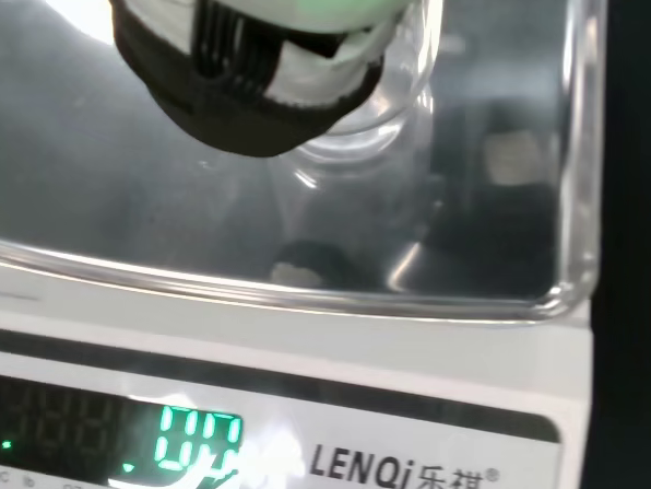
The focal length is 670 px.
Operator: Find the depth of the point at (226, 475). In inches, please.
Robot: 7 in.
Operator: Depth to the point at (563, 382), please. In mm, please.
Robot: 160 mm.
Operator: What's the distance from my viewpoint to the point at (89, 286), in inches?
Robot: 7 in.
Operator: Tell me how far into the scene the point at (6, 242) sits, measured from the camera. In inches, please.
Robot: 7 in.
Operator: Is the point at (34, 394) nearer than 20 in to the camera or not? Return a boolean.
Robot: True
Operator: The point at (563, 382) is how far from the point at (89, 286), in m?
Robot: 0.12 m.
